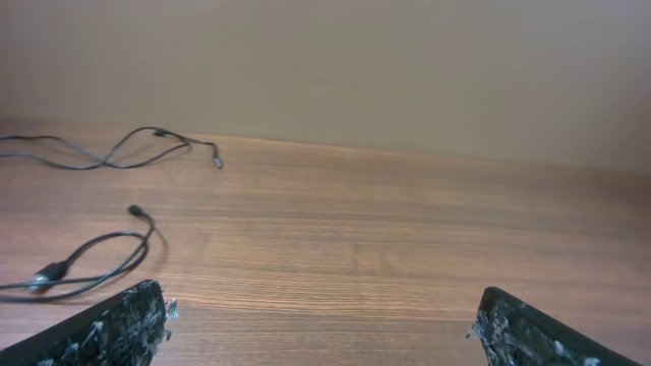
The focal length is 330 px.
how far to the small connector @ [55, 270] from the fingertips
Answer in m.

0.320 m.

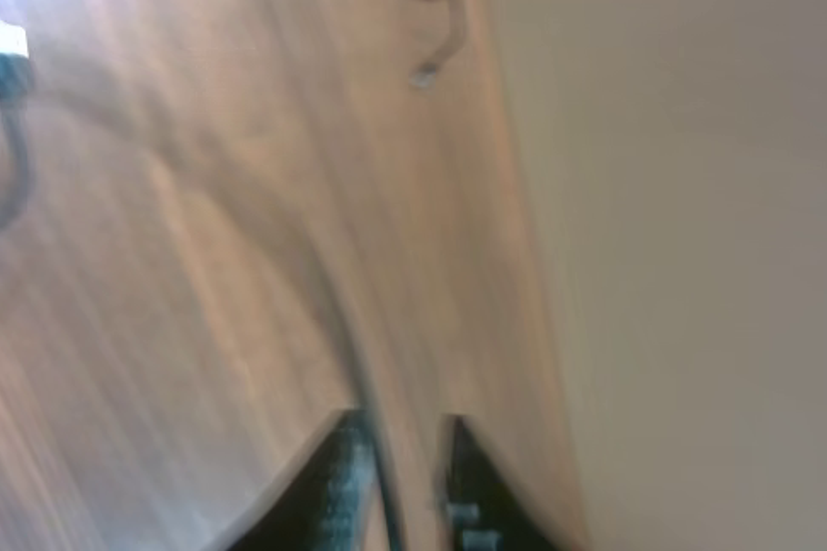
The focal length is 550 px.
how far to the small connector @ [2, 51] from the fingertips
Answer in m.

0.372 m.

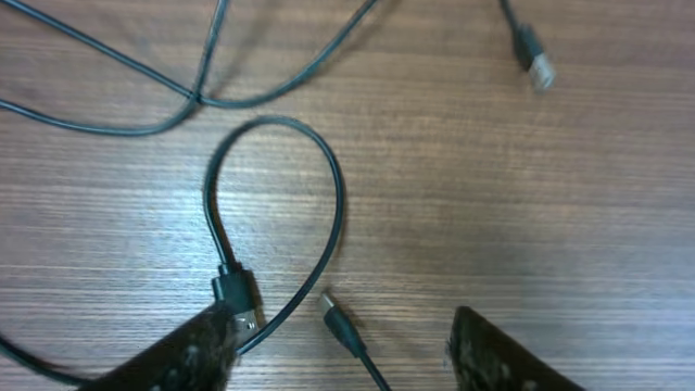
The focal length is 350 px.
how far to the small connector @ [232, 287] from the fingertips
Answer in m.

0.071 m.

